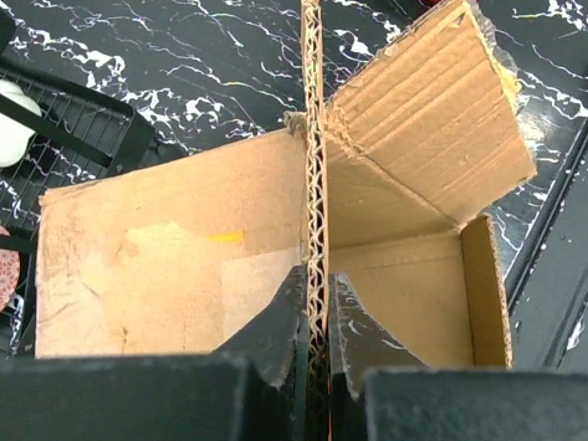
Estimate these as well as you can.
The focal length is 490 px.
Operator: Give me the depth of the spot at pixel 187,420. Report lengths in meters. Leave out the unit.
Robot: 0.034
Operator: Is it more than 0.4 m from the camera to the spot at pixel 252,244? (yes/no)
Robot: No
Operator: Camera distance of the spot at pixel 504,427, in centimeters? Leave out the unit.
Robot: 3.1
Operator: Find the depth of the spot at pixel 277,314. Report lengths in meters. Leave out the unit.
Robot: 0.096
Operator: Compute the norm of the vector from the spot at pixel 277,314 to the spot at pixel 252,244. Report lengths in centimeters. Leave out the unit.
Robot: 9.1
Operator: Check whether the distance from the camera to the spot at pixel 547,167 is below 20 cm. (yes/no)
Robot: No
